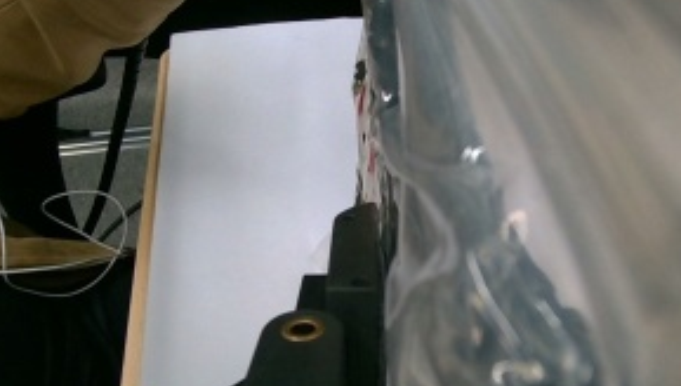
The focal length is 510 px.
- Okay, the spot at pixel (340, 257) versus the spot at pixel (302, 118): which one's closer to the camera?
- The nearer one is the spot at pixel (340, 257).
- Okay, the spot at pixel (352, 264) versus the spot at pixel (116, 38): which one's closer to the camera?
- The nearer one is the spot at pixel (352, 264).
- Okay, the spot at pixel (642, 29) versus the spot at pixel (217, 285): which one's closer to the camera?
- The nearer one is the spot at pixel (642, 29).
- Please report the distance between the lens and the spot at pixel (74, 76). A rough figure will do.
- The depth is 386 mm.
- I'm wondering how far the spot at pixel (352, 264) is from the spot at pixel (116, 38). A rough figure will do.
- It's about 319 mm.
